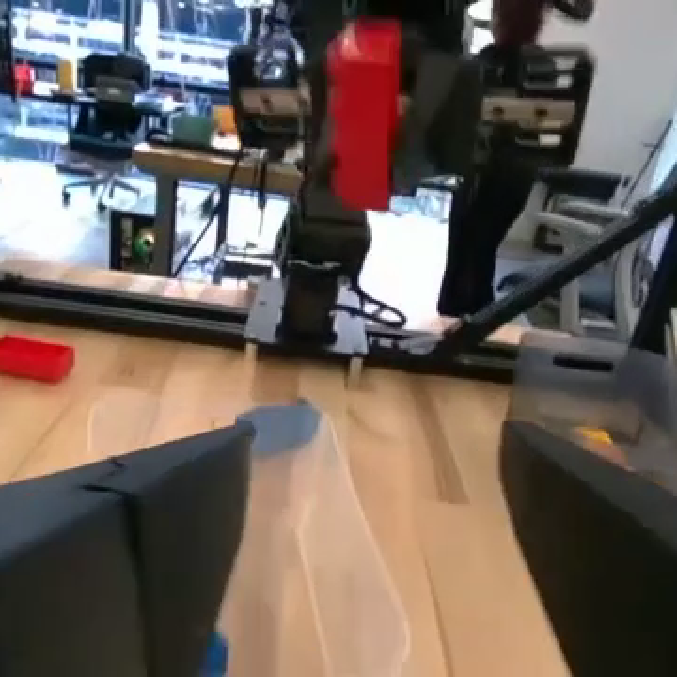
For the fingertips to be even with the red block at 360,104, the arm must advance 16.6 cm.
In the end effector frame, the vertical misalignment between the approach axis and the red block at 360,104 is 6.3 cm up.
